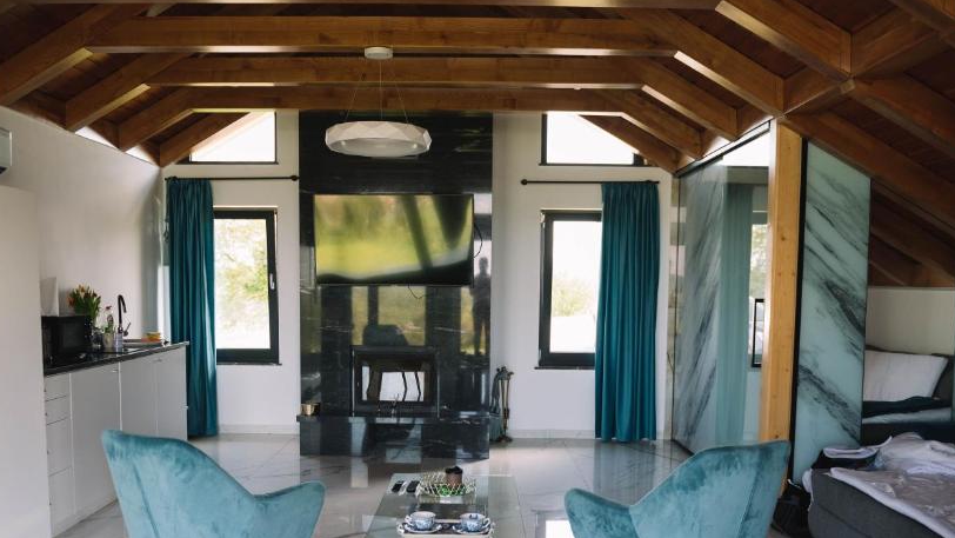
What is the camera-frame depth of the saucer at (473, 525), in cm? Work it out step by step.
Edges: (453, 530), (493, 525)
Real span across the view ≈ 16.1 cm
Span in pixels = √((493 - 453)² + (530 - 525)²) = 40 px
Focal length ≈ 810 px
Distance from the camera = focal length · real span / span in pixels = 810 · 16.1 / 40 = 326.0 cm
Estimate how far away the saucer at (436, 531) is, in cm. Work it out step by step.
Edges: (396, 529), (444, 528)
Real span across the view ≈ 18.9 cm
Span in pixels = √((444 - 396)² + (529 - 528)²) = 48 px
Distance from the camera = focal length · real span / span in pixels = 810 · 18.9 / 48 = 318.9 cm
